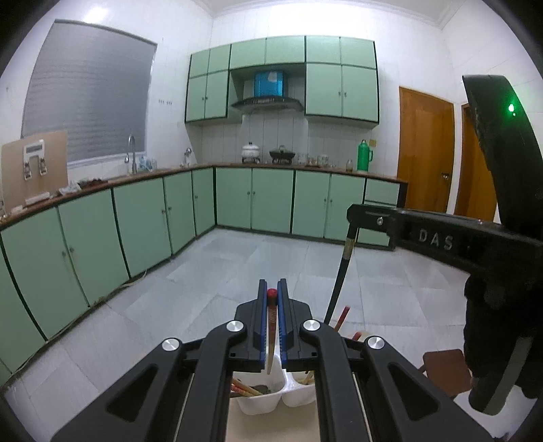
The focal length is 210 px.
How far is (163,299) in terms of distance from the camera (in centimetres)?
121.6

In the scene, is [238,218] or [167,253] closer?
[167,253]

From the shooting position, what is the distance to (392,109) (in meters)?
1.900

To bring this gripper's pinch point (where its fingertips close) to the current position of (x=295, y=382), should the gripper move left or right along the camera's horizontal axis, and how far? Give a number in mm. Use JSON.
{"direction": "right", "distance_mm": 32}

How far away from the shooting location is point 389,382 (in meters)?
0.044

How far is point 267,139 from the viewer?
2.478m

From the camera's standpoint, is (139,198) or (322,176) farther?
(322,176)

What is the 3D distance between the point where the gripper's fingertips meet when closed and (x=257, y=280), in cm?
143.6

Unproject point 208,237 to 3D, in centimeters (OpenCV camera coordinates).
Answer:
(-68.9, 7.3, 223.7)

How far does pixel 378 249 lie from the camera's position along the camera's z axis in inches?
80.85

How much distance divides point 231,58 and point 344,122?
1563mm

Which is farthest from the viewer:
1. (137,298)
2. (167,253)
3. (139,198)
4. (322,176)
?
(322,176)

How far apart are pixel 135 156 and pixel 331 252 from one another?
221.4 centimetres

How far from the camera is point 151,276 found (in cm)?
143.5

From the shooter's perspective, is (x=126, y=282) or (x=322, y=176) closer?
(x=126, y=282)

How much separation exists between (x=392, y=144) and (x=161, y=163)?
275.3 centimetres

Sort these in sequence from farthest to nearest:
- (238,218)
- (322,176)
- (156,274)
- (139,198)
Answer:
(238,218), (322,176), (156,274), (139,198)

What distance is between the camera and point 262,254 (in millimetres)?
1918

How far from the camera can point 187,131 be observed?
7.757 ft

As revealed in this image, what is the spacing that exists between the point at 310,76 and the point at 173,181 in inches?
68.04

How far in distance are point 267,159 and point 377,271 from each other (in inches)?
73.02

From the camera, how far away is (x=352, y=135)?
7.130 ft

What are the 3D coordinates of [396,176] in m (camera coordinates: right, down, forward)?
(1.561, -0.683, 2.183)

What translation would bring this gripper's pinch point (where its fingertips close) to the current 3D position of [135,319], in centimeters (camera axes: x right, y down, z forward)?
(-83.3, 50.3, 86.2)

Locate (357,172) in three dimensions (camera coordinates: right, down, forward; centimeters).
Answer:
(86.6, -58.8, 189.0)

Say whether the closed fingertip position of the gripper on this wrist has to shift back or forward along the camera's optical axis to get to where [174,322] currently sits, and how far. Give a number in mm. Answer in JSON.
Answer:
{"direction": "forward", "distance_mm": 908}

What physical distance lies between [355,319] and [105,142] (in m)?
2.417
